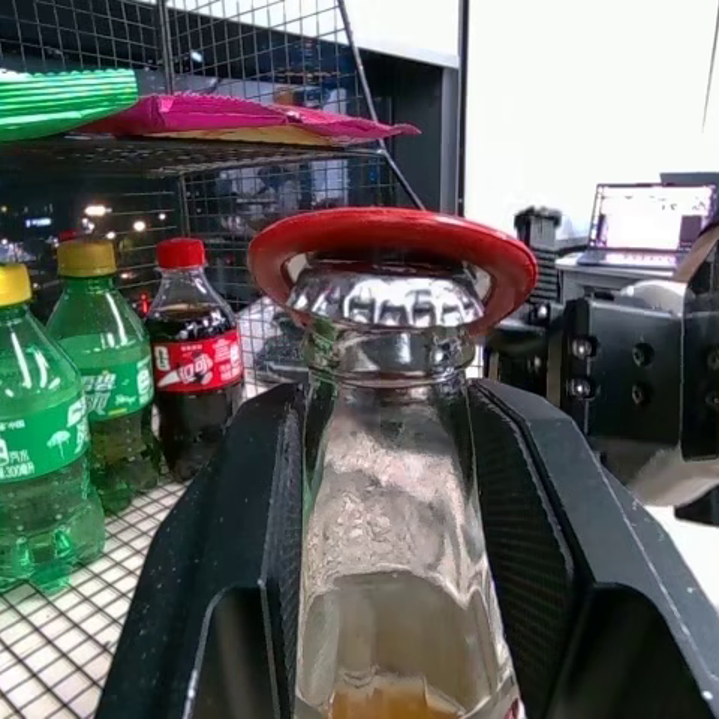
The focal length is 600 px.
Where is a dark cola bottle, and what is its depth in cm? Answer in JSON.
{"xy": [190, 322], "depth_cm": 36.9}
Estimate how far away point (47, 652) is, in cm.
25.8
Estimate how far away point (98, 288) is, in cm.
33.8
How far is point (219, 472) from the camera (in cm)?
7.3
